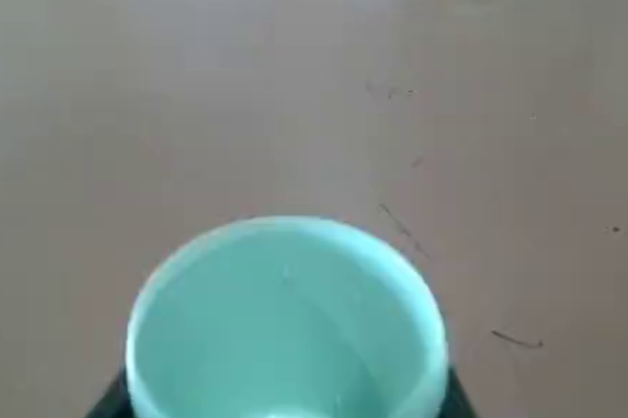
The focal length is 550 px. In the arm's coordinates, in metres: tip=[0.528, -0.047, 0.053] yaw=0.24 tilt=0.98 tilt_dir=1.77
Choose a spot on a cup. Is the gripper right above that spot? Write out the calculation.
Cup: pixel (288, 353)
Spot straight below the gripper: (290, 416)
Offset right in the image ≈ -0.001 m
Offset up in the image ≈ 0.007 m
Image right, in the arm's axes = (cos(yaw), sin(yaw)) = (cos(0.24), sin(0.24)) = (0.971, 0.238)
Image up, in the arm's axes = (-sin(yaw), cos(yaw)) = (-0.238, 0.971)
Move = offset right × image right + offset up × image up = -0.001 × (0.971, 0.238) + 0.007 × (-0.238, 0.971) = (-0.003, 0.007) m
New position = tip + move = (0.528, -0.047) + (-0.003, 0.007) = (0.525, -0.040) m
Length of the move = √((-0.003)² + 0.007²) = 0.008 m
Lined up (within 0.02 m)? 0.008 < 0.02, so yes
